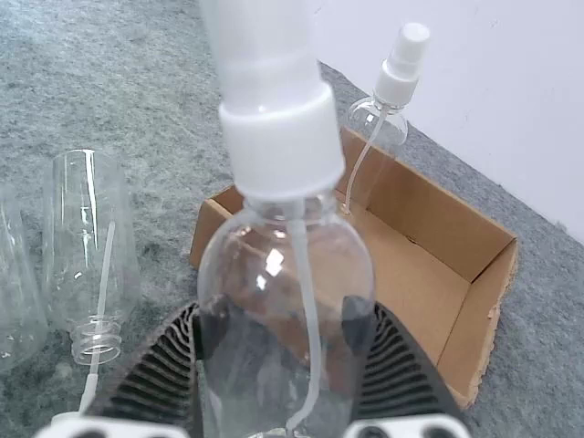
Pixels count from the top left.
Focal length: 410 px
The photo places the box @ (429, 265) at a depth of thirty-three centimetres.
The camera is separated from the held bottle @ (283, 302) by nine centimetres.
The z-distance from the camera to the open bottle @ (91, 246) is twenty-four centimetres.
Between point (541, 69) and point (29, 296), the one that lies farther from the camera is point (541, 69).
